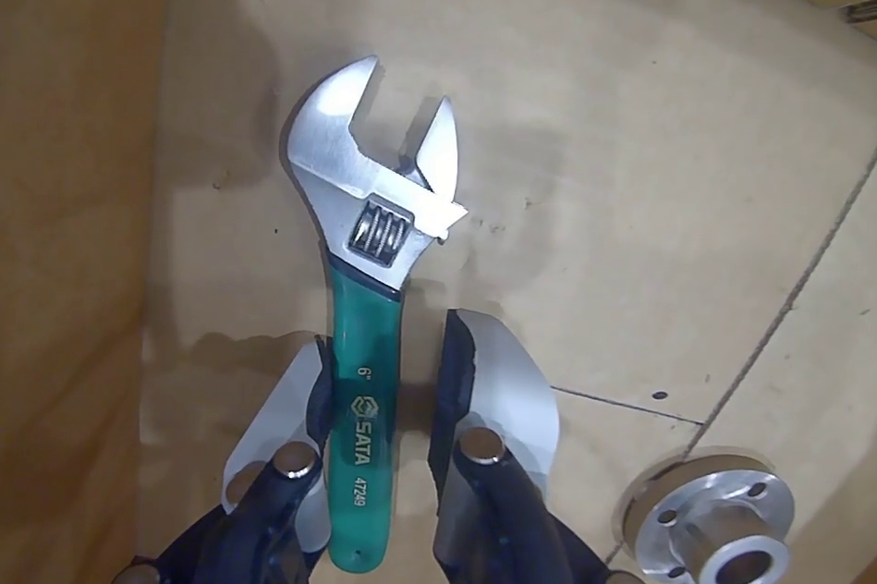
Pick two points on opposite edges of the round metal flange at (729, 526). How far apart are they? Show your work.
Physical size ≈ 5.3 cm
Edges: (626, 492), (786, 546)
Apparent size = sqrt((786 - 626)^2 + (546 - 492)^2) = 169 px
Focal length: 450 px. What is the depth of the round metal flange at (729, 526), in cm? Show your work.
Depth = focal length * physical size / apparent size = 450 * 5.3 / 169 = 14.1 cm
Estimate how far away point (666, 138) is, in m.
0.106
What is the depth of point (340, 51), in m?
0.099
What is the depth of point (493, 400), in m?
0.100
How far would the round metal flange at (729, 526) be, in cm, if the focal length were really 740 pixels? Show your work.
Depth = focal length * physical size / apparent size = 740 * 5.3 / 169 = 23.2 cm
